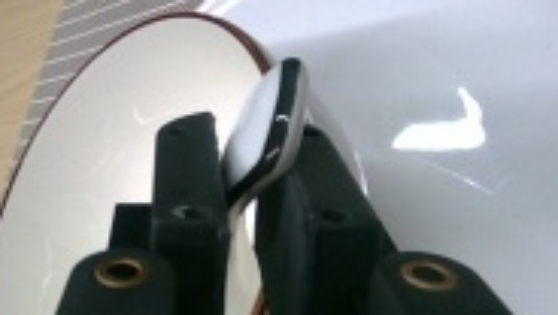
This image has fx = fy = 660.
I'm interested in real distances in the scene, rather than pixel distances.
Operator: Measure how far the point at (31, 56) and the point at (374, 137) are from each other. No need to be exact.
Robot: Looks like 28 cm.
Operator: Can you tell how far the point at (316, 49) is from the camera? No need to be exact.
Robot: The point at (316, 49) sits about 22 cm away.
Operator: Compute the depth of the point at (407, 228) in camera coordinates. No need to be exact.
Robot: Estimated at 18 cm.
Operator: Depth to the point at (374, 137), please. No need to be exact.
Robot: Its depth is about 20 cm.
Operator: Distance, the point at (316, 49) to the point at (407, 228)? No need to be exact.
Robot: 7 cm
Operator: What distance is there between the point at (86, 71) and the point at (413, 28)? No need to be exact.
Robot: Just about 10 cm.
